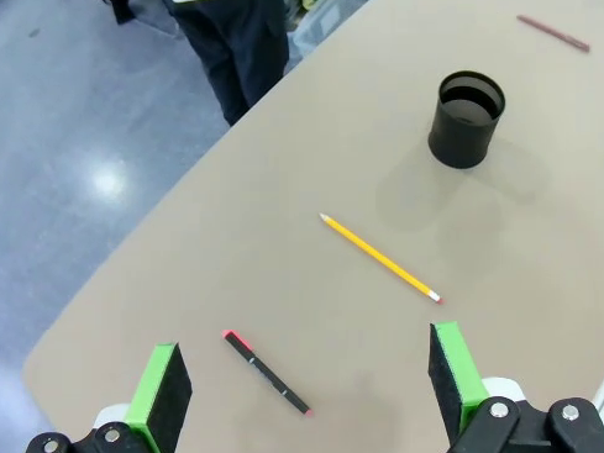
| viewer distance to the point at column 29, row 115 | 2.07 metres |
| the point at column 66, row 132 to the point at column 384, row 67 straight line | 1.86 metres |
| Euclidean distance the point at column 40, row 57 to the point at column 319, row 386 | 2.69 metres |
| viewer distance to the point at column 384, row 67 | 0.64 metres |
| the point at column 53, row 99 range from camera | 2.08 metres |
